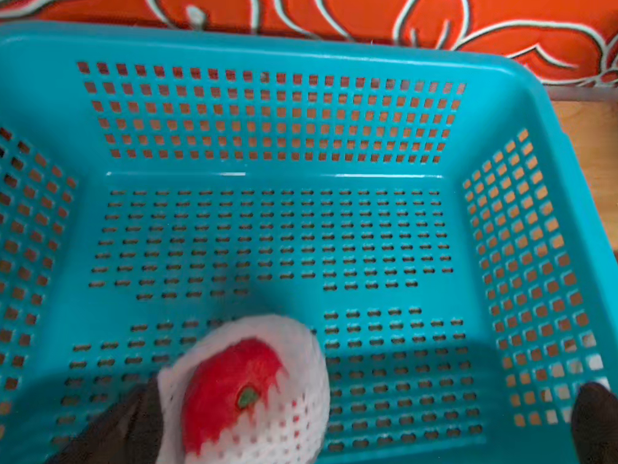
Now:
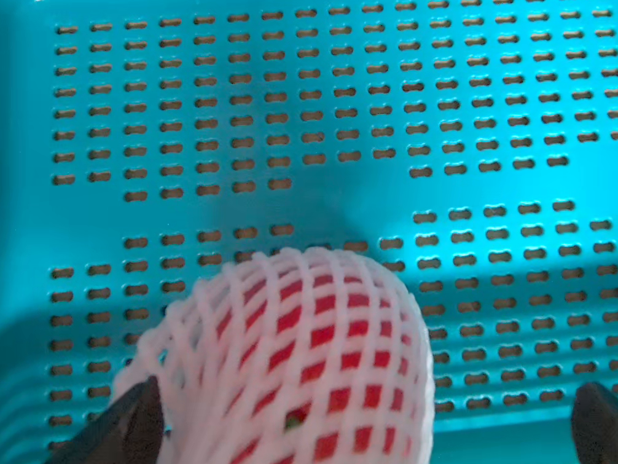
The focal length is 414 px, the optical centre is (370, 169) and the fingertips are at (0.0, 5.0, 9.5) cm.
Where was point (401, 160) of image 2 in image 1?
[318, 280]
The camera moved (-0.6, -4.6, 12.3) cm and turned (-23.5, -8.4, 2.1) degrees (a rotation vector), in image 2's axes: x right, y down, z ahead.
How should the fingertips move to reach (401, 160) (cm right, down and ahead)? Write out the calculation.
Same point in image 1: (318, 280)
Lens distortion: small, but non-square pixels can throw off triangulation
Depth by eye ≈ 17.9 cm
Right of the camera = (x - centre x) × depth / focal length = (401 - 370) × 17.9 / 414 = 1.3 cm
Down from the camera = (y - centre y) × depth / focal length = (160 - 169) × 17.9 / 414 = -0.4 cm
From the fingertips = (right, down, depth) - fingertips = (1.3, -0.4, 17.9) - (0.0, 5.0, 9.5) = (1.3, -5.4, 8.4) cm
Would closing now pinch that exact spot? no
